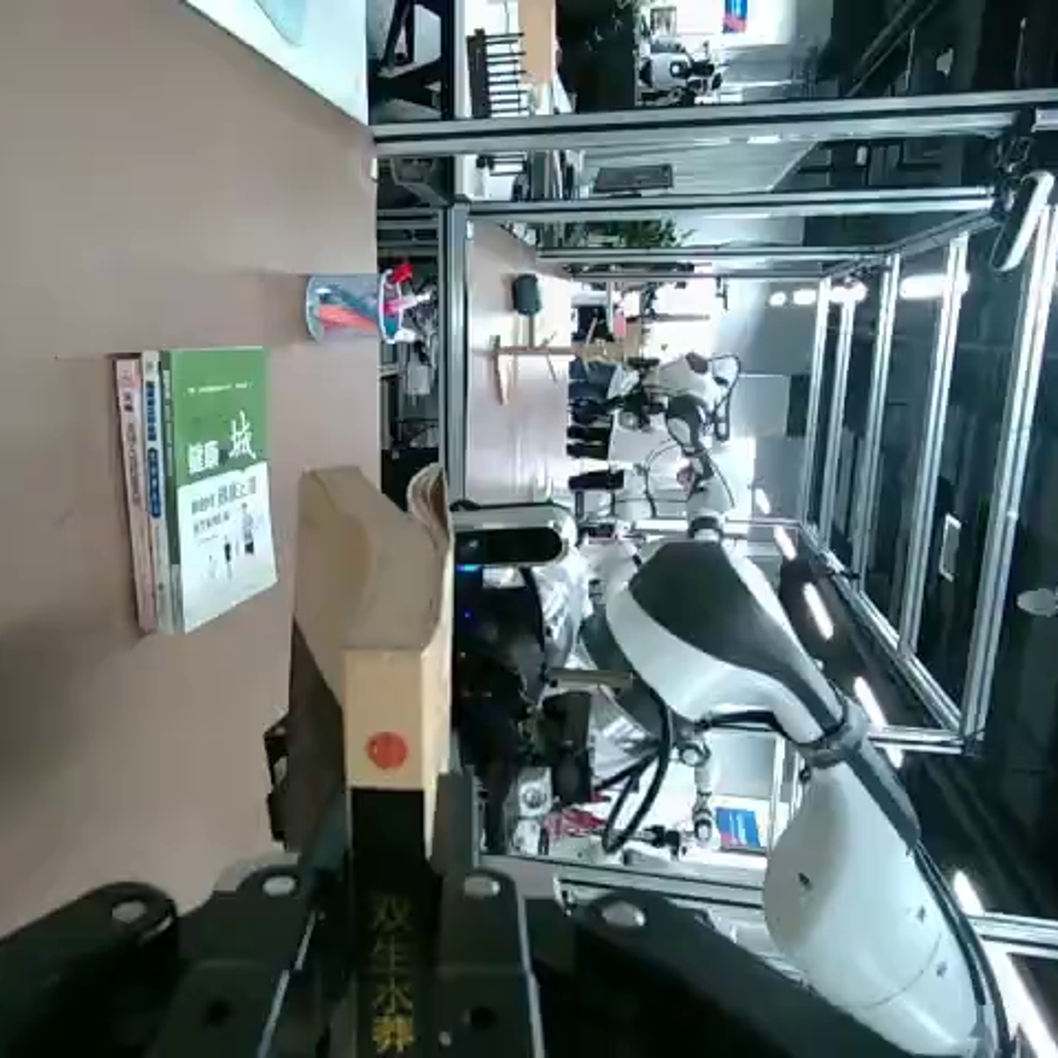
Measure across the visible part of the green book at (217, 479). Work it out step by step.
True size ~ 23.6 cm
Opposite edges: (211, 349), (224, 611)
Apparent size = sqrt((224 - 211)**2 + (611 - 349)**2) = 262 px
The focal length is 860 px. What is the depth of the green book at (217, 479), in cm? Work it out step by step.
Depth = focal length * true size / apparent size = 860 * 23.6 / 262 = 77.5 cm
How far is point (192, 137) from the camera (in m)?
0.774
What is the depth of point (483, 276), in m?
2.087
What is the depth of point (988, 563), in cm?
185.0
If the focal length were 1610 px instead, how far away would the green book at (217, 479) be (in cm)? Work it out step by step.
Depth = focal length * true size / apparent size = 1610 * 23.6 / 262 = 145.0 cm
